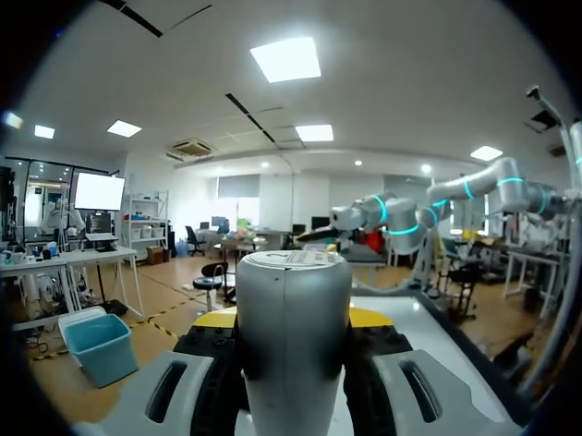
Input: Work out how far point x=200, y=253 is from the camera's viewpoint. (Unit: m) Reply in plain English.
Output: Depth: 5.12 m.
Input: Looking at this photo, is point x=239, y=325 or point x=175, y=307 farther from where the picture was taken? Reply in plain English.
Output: Point x=175, y=307 is the more distant one.
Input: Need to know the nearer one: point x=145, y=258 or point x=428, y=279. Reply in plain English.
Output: It's point x=428, y=279.
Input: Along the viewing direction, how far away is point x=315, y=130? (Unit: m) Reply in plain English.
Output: The camera is 3.13 m from point x=315, y=130.
